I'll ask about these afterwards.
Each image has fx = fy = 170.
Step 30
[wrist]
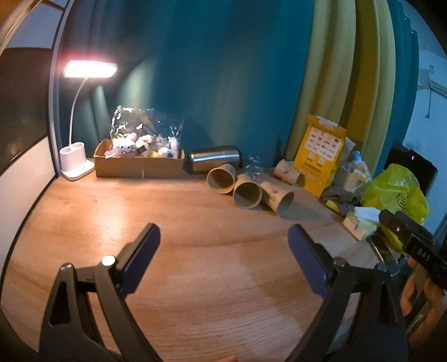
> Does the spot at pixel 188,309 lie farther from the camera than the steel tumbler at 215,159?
Nope.
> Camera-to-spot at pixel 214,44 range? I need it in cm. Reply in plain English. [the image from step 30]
The spot at pixel 214,44 sits 38.6 centimetres from the camera.
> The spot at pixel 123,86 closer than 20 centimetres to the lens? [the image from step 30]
Nope.
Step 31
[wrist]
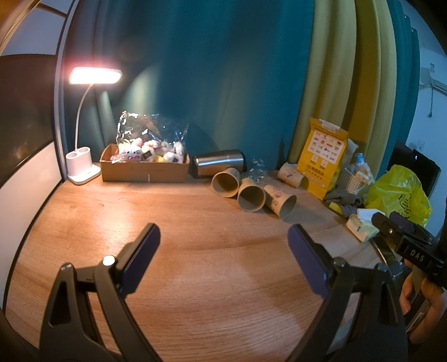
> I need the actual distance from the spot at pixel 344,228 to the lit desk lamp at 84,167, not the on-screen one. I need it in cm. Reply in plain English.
A straight line from the spot at pixel 344,228 to the lit desk lamp at 84,167 would be 80.1 centimetres long.
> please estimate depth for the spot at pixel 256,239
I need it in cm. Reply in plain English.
From where the picture was taken, the spot at pixel 256,239 is about 34.6 centimetres away.
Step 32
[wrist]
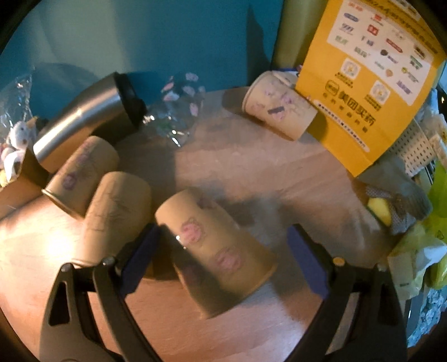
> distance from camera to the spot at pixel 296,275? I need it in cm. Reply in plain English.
The depth at the spot at pixel 296,275 is 14.0 centimetres.
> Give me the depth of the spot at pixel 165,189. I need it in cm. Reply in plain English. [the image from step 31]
Relative to the camera, the spot at pixel 165,189 sits at a depth of 44.2 centimetres.
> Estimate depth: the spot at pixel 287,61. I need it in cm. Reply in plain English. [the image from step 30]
The spot at pixel 287,61 is at a depth of 46.5 centimetres.
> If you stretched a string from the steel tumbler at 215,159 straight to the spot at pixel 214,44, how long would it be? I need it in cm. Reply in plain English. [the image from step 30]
Measured point to point, the steel tumbler at 215,159 and the spot at pixel 214,44 are 36.0 centimetres apart.
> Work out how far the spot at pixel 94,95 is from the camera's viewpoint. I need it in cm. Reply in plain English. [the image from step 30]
The estimated depth of the spot at pixel 94,95 from the camera is 33.3 centimetres.
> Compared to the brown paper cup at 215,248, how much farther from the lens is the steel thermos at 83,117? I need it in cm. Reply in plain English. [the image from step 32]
The steel thermos at 83,117 sits deeper in the scene than the brown paper cup at 215,248, by 4.2 centimetres.
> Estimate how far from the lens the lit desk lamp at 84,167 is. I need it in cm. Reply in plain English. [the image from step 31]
The lit desk lamp at 84,167 sits 38.8 centimetres from the camera.
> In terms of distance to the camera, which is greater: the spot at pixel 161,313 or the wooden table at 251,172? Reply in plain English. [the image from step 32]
When the spot at pixel 161,313 and the wooden table at 251,172 are compared by camera distance, the farther is the wooden table at 251,172.
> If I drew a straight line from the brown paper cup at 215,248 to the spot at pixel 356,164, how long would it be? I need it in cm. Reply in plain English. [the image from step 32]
The segment joining the brown paper cup at 215,248 and the spot at pixel 356,164 has a length of 21.9 centimetres.
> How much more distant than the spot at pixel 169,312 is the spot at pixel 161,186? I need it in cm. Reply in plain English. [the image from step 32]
Taking the spot at pixel 169,312 as the reference, the spot at pixel 161,186 is farther away by 5.9 centimetres.
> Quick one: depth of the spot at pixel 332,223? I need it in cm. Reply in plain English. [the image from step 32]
From the lens, the spot at pixel 332,223 is about 16.7 centimetres away.
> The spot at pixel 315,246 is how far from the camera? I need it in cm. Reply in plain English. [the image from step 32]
The picture puts the spot at pixel 315,246 at a depth of 8.2 centimetres.
